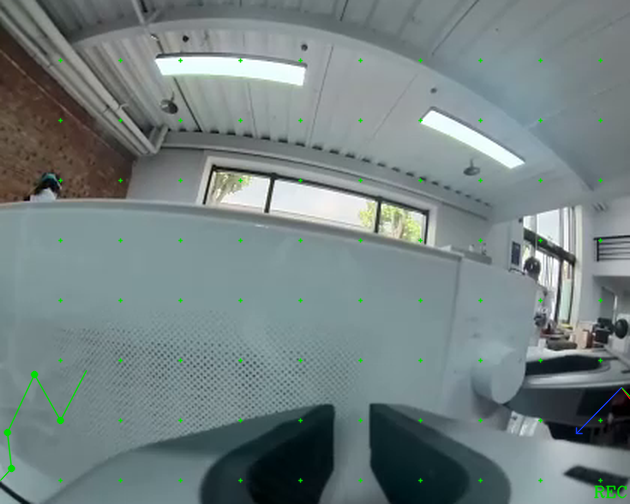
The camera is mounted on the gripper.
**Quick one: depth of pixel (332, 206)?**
3.44 m

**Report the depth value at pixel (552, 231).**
4.08 m

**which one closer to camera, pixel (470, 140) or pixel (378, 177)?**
Pixel (470, 140)

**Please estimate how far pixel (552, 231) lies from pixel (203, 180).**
7.64 m

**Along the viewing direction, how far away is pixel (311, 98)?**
2.18 m

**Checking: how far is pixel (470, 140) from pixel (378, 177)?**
1.55 m

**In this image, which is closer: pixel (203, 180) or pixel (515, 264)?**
Pixel (203, 180)

